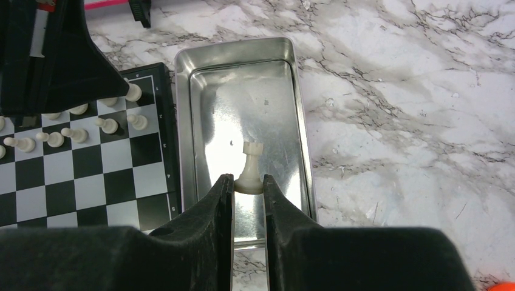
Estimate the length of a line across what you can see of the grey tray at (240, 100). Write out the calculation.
Actual size ≈ 13.5 cm
Edges: (179, 137), (305, 128)
Size in the image = √((305 − 179)² + (137 − 128)²) = 126 px
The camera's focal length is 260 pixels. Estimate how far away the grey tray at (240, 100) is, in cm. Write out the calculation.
Distance from the camera = focal length × actual size / size in the image = 260 × 13.5 / 126 = 27.9 cm
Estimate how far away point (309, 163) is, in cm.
26.8
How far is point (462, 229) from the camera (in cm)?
25.6
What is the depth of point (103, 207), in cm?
26.4
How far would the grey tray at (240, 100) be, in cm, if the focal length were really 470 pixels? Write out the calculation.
Distance from the camera = focal length × actual size / size in the image = 470 × 13.5 / 126 = 50.4 cm
